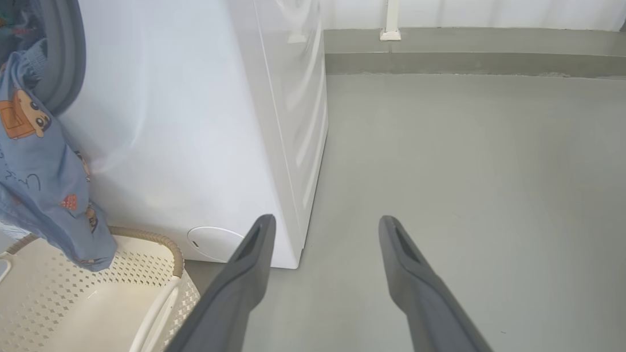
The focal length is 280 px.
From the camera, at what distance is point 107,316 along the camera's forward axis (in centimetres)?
44.0

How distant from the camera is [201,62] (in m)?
0.224

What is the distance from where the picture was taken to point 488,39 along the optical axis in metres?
0.924

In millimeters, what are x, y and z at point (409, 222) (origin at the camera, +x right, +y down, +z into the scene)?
(172, 84, 498)

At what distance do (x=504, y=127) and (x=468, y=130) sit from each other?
0.085 metres

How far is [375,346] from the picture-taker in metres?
0.350

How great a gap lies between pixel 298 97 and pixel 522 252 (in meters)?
0.417

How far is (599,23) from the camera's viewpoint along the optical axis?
0.913m

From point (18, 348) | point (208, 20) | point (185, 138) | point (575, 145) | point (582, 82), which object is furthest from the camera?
point (582, 82)

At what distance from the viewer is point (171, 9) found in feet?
0.662

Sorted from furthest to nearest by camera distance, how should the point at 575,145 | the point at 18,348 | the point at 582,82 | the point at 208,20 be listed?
1. the point at 582,82
2. the point at 575,145
3. the point at 18,348
4. the point at 208,20

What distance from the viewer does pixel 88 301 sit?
462mm

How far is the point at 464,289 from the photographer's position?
1.286ft

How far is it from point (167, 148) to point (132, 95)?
0.055 meters

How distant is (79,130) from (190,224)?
16.2 centimetres

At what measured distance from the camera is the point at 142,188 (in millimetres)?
346

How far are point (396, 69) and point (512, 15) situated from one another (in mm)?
448

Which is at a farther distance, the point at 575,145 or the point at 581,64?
the point at 581,64

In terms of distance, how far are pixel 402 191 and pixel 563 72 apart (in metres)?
0.709

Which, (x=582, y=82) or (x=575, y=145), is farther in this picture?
(x=582, y=82)

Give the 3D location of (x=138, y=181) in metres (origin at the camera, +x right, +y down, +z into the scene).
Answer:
(-0.205, 0.007, 0.336)

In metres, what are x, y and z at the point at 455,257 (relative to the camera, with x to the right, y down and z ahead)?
(0.226, 0.130, 0.434)

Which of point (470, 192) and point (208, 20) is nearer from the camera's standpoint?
point (208, 20)
